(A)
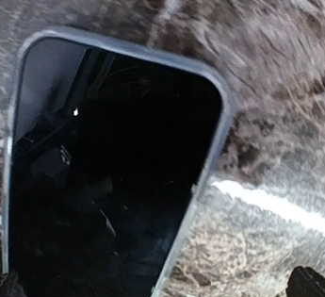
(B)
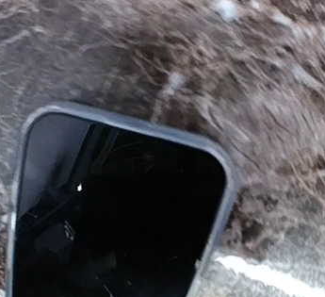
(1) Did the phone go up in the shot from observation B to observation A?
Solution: yes
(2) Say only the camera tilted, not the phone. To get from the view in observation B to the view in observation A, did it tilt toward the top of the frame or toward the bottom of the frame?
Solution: toward the bottom of the frame
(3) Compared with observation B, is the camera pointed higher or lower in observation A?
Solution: lower
